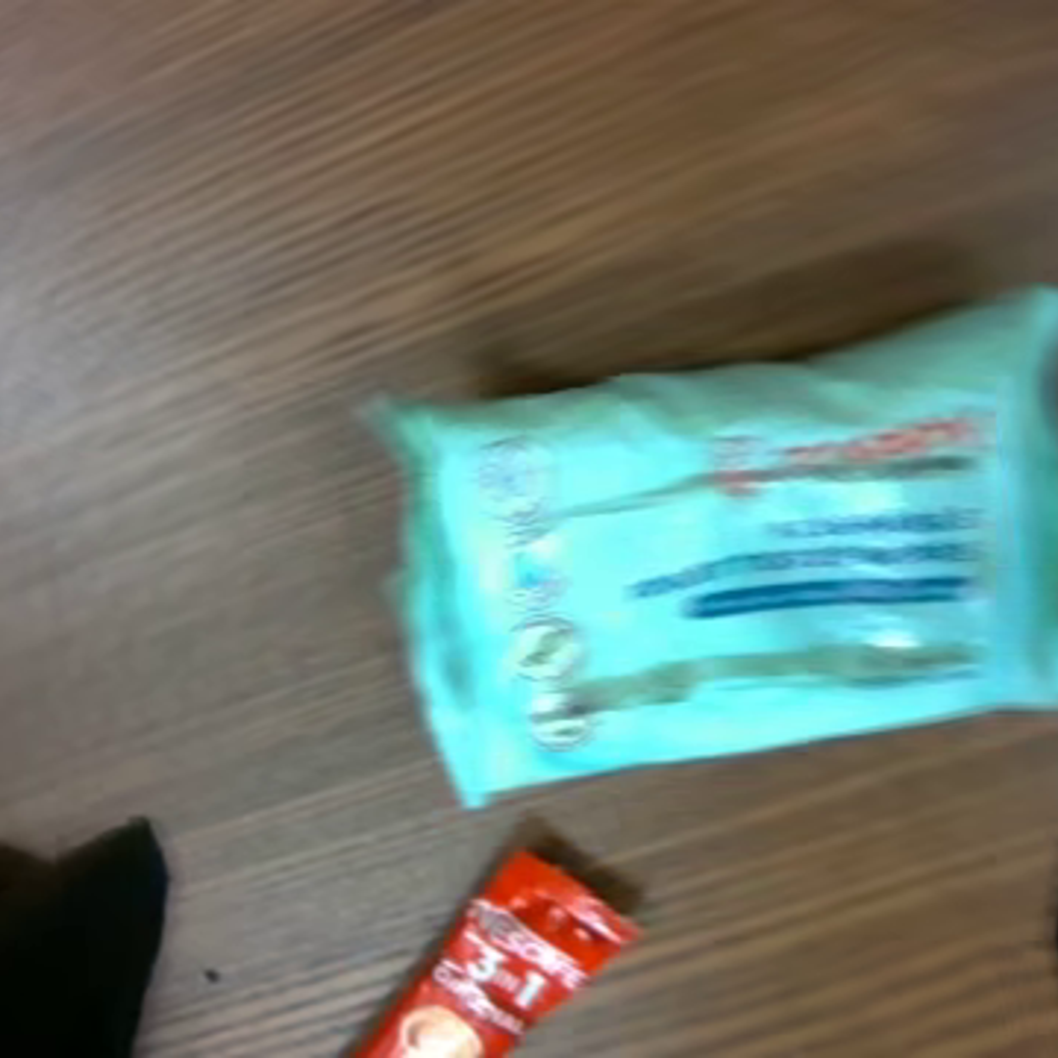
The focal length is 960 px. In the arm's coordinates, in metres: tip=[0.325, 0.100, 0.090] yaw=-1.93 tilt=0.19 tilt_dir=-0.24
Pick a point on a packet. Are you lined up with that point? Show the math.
Packet: at (742, 556)
Where the gripper would land: (622, 626)
Offset right in the picture: about 0.020 m
Offset up in the picture: about 0.014 m
Picture right, in the arm's axes = (cos(yaw), sin(yaw)) = (cos(-1.93), sin(-1.93)) = (-0.352, -0.936)
Picture up, in the arm's axes = (-sin(yaw), cos(yaw)) = (0.936, -0.352)
Move = offset right * picture right + offset up * picture up = 0.020 * (-0.352, -0.936) + 0.014 * (0.936, -0.352) = (0.006, -0.024) m
Goal = tip + move = (0.325, 0.100) + (0.006, -0.024) = (0.331, 0.076) m
Length of the move = sqrt(0.006^2 + (-0.024)^2) = 0.025 m
Lined up (within 0.02 m)? 0.025 >= 0.02, so no
